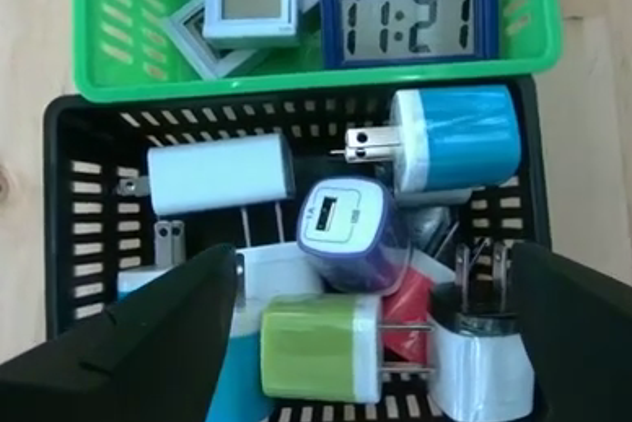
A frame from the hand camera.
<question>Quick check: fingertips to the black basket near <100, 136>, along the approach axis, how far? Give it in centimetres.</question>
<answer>That'd be 7.7 centimetres.</answer>
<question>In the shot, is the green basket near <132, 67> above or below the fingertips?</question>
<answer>The green basket near <132, 67> appears above the fingertips in the shot.</answer>
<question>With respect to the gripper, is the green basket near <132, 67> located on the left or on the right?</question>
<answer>It's left for the green basket near <132, 67>.</answer>
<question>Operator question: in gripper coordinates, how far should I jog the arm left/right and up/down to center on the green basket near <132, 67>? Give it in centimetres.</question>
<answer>It's 8.0 centimetres to the left and 2.6 centimetres up in the gripper's frame.</answer>
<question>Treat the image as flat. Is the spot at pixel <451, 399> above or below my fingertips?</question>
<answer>The spot at pixel <451, 399> appears below the fingertips in the image.</answer>
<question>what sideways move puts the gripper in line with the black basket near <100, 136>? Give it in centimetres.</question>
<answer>Should be 8.8 centimetres to the left.</answer>
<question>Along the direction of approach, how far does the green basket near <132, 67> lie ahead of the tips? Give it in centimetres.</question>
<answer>The green basket near <132, 67>: 9.4 centimetres.</answer>
